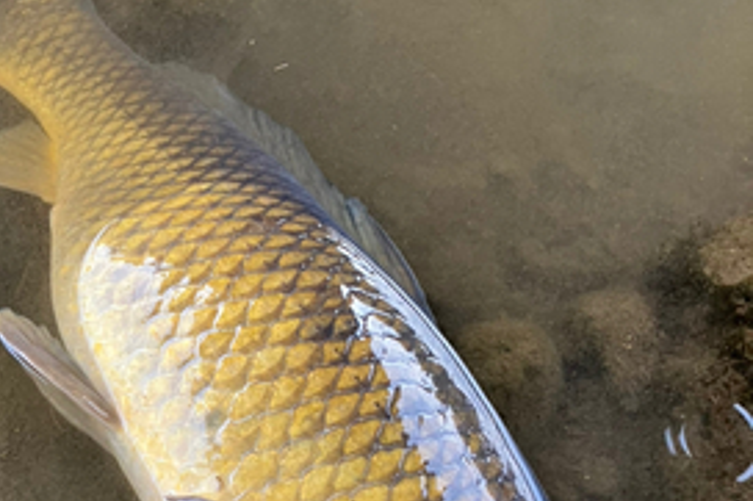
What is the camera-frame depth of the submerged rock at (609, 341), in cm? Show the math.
Edge pixels: (625, 287), (625, 408)
Physical size across the view ≈ 6.9 cm
Apparent size = 408 − 287 = 121 px
Focal length ≈ 1080 px
Depth = focal length × physical size ÷ apparent size = 1080 × 6.9 ÷ 121 = 61.6 cm
